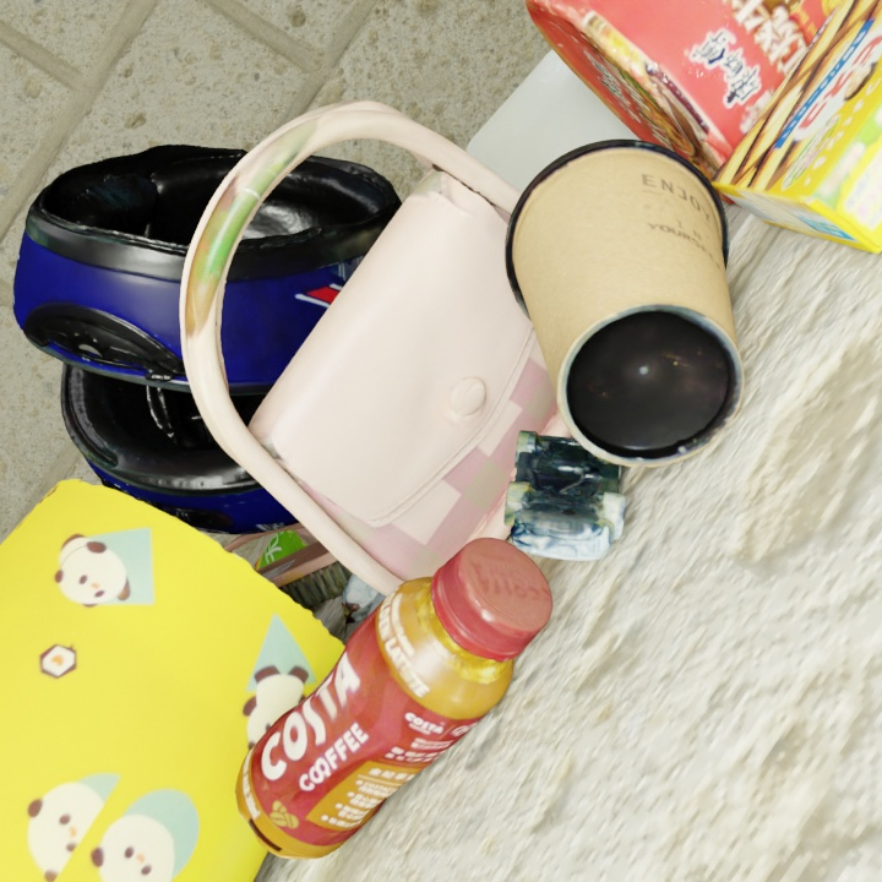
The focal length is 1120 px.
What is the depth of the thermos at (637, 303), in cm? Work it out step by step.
Opposite edges: (627, 140), (627, 466)
Real size across the line of sight ≈ 12.3 cm
Size in pixels = 466 − 140 = 326 px
Distance from the camera = focal length × real size ÷ size in pixels = 1120 × 12.3 ÷ 326 = 42.3 cm
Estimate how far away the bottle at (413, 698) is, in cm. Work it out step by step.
Opposite edges: (257, 835), (533, 560)
Real size across the line of sight ≈ 15.2 cm
Size in pixels = √((533 − 257)² + (835 − 560)²) = 390 px
Distance from the camera = focal length × real size ÷ size in pixels = 1120 × 15.2 ÷ 390 = 43.7 cm
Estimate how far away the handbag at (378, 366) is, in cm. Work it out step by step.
Opposite edges: (372, 101), (375, 588)
Real size across the line of sight ≈ 21.2 cm
Size in pixels = √((375 − 372)² + (588 − 101)²) = 487 px
Distance from the camera = focal length × real size ÷ size in pixels = 1120 × 21.2 ÷ 487 = 48.8 cm
